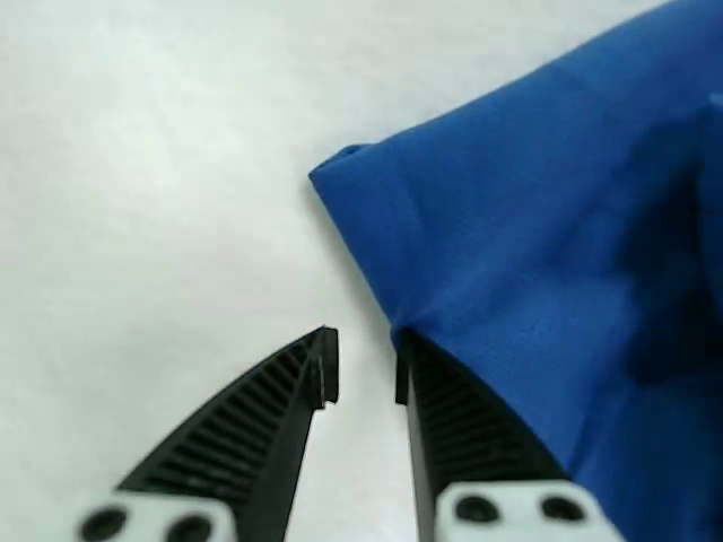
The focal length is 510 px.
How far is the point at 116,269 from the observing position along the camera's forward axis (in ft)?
0.466

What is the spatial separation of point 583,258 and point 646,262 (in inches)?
0.62

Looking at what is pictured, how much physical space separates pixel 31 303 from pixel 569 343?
150mm

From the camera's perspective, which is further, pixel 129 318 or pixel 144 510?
pixel 129 318

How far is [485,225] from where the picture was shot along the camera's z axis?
124 mm

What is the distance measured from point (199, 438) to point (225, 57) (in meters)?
0.089

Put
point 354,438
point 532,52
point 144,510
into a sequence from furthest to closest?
point 354,438 > point 532,52 > point 144,510

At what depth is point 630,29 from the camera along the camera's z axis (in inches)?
4.57

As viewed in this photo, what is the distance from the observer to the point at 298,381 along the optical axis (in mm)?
108

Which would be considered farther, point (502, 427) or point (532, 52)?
point (532, 52)

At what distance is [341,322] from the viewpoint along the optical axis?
143 mm

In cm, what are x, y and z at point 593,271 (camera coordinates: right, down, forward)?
(5.9, 0.0, 12.9)

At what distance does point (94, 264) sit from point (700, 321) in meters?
0.161

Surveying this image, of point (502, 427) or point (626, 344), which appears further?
point (626, 344)

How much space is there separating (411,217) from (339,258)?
24mm

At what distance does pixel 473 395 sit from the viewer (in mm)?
102

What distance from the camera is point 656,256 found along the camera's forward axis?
0.128 metres

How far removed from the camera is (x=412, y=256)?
0.129m

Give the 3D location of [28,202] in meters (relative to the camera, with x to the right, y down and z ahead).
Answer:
(-0.089, -0.018, 0.138)

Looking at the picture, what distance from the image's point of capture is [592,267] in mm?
129

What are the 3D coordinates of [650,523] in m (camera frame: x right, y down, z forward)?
(0.083, 0.073, 0.147)

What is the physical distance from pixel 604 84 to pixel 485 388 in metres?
0.073

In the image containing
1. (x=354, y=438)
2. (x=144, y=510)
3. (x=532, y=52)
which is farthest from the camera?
(x=354, y=438)
